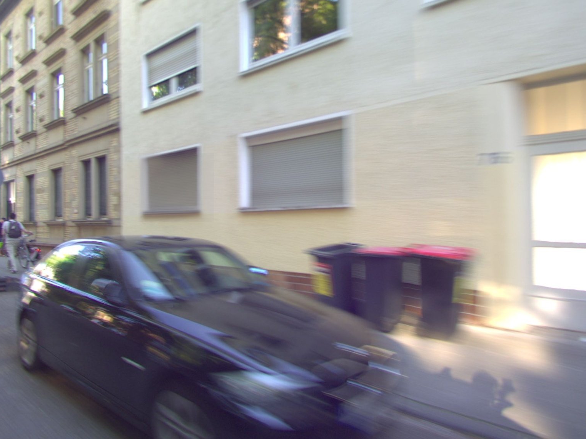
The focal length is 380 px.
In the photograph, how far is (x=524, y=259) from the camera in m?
4.98

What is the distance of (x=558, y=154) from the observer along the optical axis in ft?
16.7

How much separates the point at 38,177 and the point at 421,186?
596 inches

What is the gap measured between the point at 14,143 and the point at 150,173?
36.6 feet

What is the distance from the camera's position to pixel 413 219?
5.69m

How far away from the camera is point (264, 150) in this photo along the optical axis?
7.49 m

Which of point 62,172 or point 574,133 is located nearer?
point 574,133

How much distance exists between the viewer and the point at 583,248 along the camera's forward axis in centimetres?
495

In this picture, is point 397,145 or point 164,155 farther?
point 164,155

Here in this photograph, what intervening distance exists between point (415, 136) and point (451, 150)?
0.54m

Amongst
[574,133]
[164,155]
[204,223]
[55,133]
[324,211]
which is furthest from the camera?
[55,133]

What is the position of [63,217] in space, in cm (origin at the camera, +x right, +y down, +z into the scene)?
(-822, -6, 1306)

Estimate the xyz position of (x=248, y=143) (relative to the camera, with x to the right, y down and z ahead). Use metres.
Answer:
(-0.90, -1.51, 7.74)

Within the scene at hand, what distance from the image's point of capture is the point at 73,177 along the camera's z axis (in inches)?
491

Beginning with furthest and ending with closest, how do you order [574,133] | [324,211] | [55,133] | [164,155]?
[55,133]
[164,155]
[324,211]
[574,133]

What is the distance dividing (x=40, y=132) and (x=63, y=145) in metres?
2.59

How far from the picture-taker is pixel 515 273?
4.98 m

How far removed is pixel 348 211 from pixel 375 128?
1.31m

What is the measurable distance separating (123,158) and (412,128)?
8008mm

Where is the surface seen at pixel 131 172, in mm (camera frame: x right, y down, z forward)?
(-4409, -1261, 10129)

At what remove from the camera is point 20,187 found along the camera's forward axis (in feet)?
52.2

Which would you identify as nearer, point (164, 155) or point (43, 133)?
point (164, 155)

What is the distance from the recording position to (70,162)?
1250 centimetres
